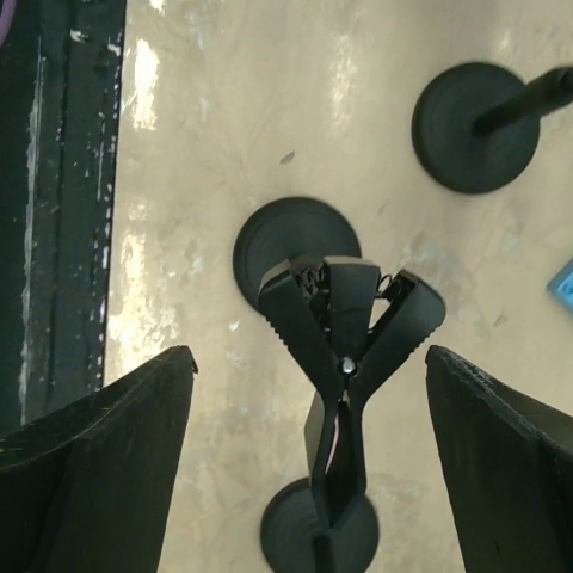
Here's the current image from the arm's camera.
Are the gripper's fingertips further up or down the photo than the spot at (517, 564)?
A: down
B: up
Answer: B
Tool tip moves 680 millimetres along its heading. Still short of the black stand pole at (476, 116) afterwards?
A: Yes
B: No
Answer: B
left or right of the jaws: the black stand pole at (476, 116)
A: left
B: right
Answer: B
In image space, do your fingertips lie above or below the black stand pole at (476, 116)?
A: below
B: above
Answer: A
